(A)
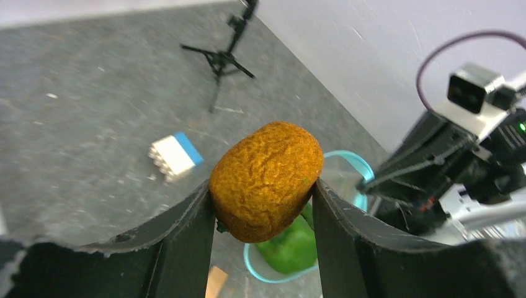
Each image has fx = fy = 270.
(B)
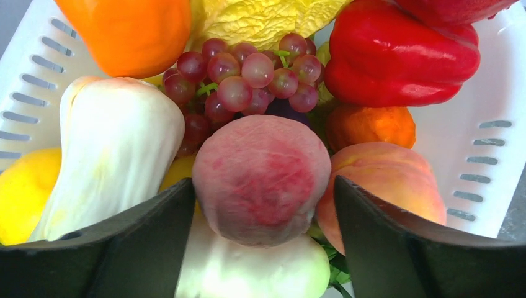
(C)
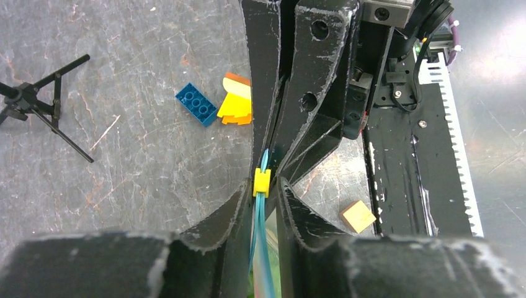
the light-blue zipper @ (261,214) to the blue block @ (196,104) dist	30.3 cm.
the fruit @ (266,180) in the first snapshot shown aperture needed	6.2 cm.
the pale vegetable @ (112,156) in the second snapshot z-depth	12.0 cm.
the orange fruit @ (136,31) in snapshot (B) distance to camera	12.1 cm.
